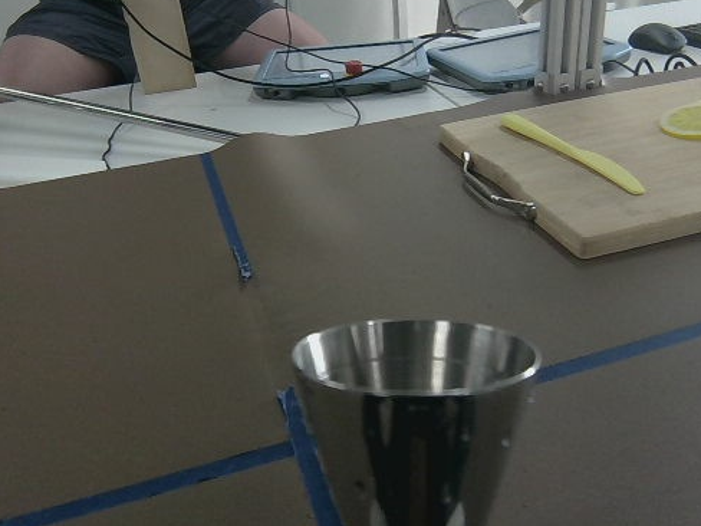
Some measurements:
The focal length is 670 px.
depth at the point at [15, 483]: 31.6 centimetres.
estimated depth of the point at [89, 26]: 136.5 centimetres.
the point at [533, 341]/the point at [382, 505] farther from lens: The point at [533, 341].
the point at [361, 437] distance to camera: 14.1 centimetres.
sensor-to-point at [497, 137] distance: 58.5 centimetres.
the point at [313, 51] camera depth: 123.6 centimetres.
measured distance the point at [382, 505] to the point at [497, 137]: 48.7 centimetres.
